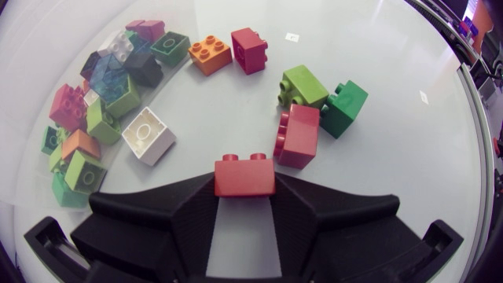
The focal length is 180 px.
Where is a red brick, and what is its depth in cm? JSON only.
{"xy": [244, 174], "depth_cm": 9.0}
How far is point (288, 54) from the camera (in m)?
0.17
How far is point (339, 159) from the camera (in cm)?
12.0
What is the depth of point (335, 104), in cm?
10.5
